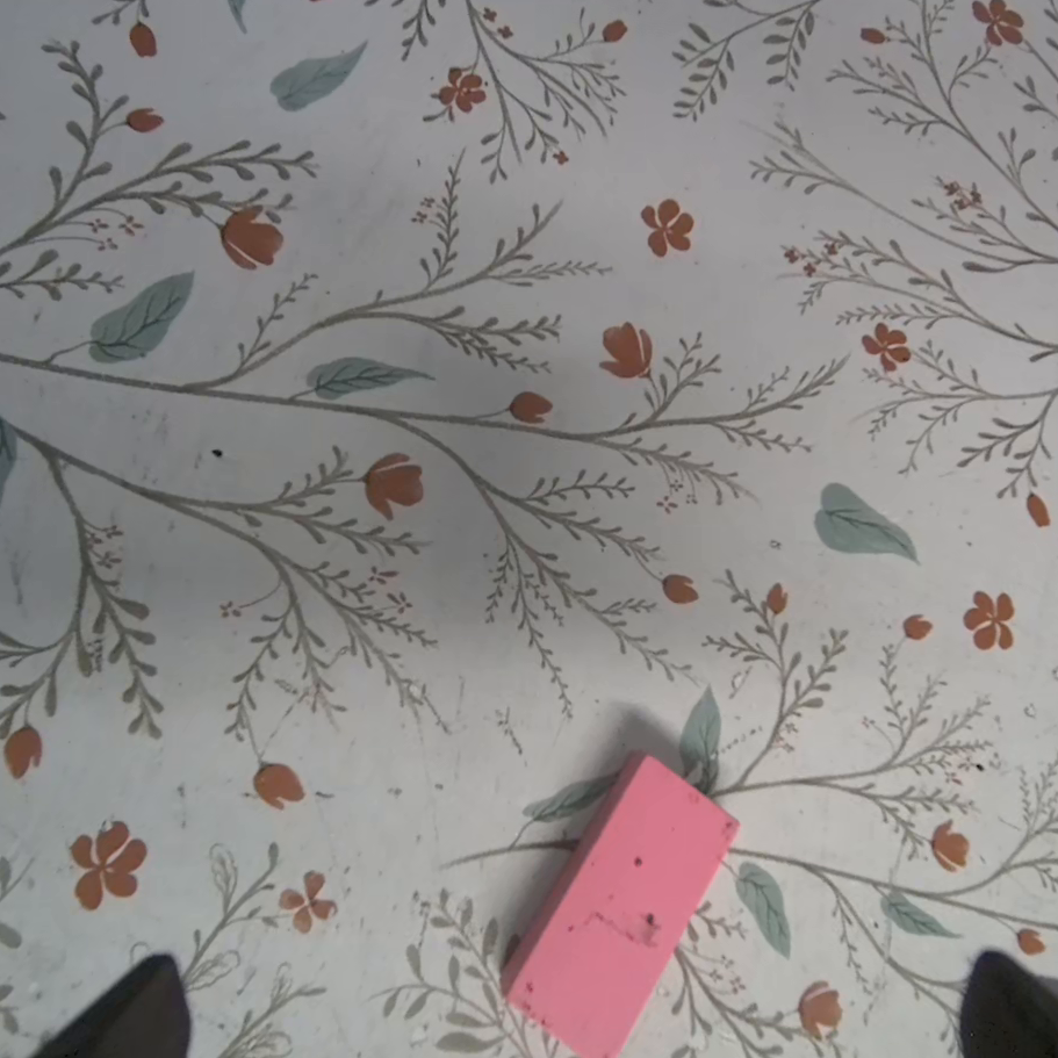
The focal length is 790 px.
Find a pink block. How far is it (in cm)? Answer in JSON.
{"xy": [590, 962], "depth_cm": 17.7}
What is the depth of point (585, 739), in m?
0.201
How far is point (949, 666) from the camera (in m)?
0.222
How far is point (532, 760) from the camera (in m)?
0.199
